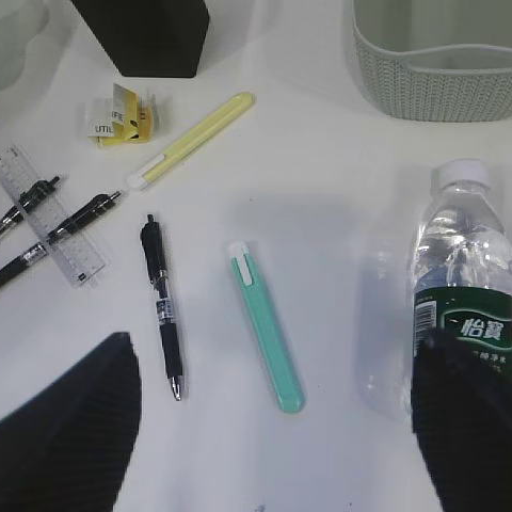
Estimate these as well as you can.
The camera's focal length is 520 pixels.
In top-left-origin pixel coordinates, would checking whether the y of the white cap at (468, 170) exceeds the y of the bottle at (461, 269) return true? Format: JSON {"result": "no"}
With col = int(2 * x / width), which index would the white cap at (468, 170) get, column 1 or column 0? Format: JSON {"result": "column 1"}
If this photo were cropped to just its left half, would most of the white cap at (468, 170) survive the crop? Format: JSON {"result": "no"}
Suppose the wrist-camera picture is spun 180 degrees. Of the white cap at (468, 170) or the bottle at (461, 269), which ends up closer to the image's bottom? Format: JSON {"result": "the white cap"}
